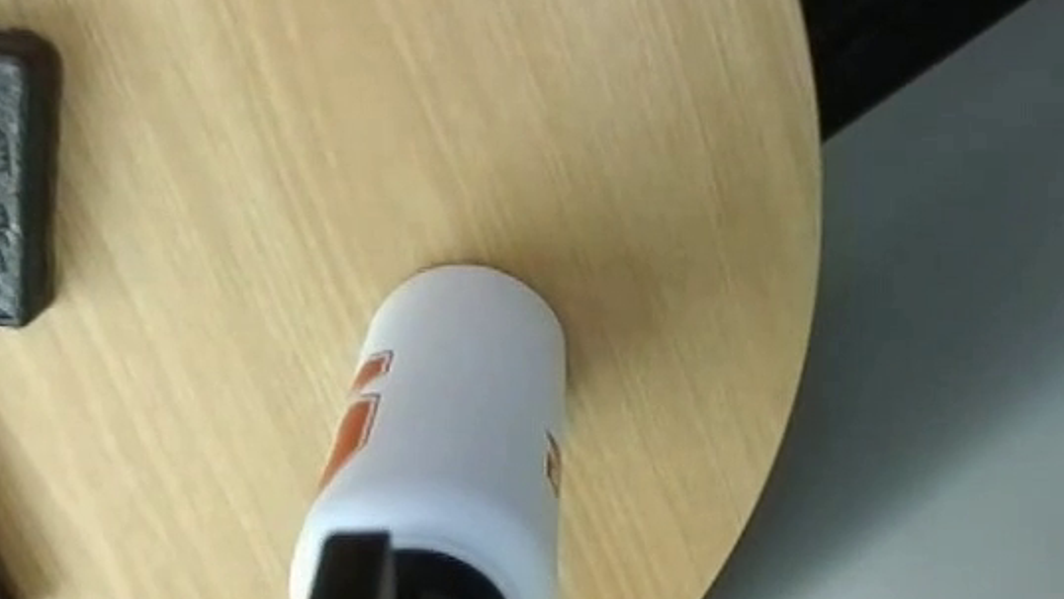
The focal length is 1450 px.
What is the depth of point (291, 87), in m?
0.60
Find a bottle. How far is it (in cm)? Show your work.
Pixel: (445, 461)
Endpoints: (327, 461), (556, 537)
Size in pixels = sqrt((556 - 327)^2 + (537 - 461)^2) = 241 px
Physical size: about 8.6 cm
Depth = focal length * physical size / size in pixels = 1450 * 8.6 / 241 = 51.7 cm
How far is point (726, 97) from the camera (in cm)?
60.0
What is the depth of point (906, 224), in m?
1.04
